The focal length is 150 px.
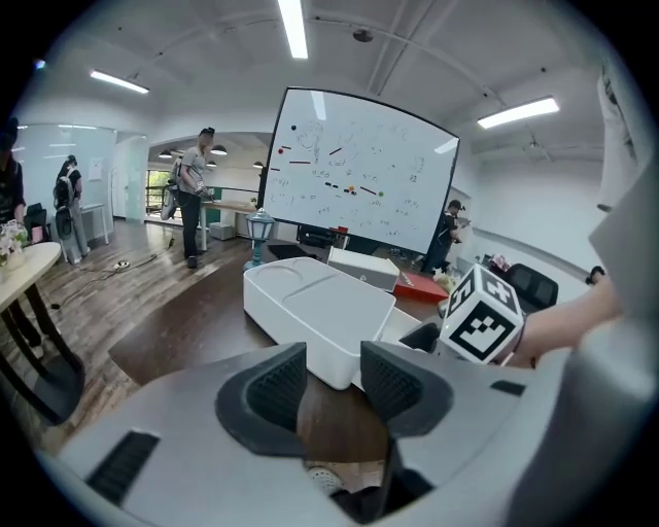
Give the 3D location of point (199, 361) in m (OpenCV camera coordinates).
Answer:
(-0.192, 0.142, 0.162)

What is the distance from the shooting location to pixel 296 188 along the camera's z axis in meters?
0.863

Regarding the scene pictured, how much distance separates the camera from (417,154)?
759 mm

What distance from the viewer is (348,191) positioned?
863mm

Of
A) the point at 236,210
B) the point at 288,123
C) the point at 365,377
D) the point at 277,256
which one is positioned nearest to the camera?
the point at 365,377

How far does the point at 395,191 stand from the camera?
849 millimetres

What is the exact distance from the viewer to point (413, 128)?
2.287 ft

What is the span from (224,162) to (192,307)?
4394 millimetres

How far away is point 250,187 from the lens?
10.117 feet

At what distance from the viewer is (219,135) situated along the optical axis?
2.314 metres

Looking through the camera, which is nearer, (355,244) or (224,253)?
(355,244)

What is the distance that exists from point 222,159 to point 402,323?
4.722 m

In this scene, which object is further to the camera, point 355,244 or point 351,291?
point 355,244

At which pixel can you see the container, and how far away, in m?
[324,309], 0.233 m

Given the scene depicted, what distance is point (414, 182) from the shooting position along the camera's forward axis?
32.34 inches

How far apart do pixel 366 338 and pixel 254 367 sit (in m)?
0.157

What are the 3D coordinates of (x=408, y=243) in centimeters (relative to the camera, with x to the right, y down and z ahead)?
(50.5, -13.5, 95.4)

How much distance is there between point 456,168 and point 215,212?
16.248 feet
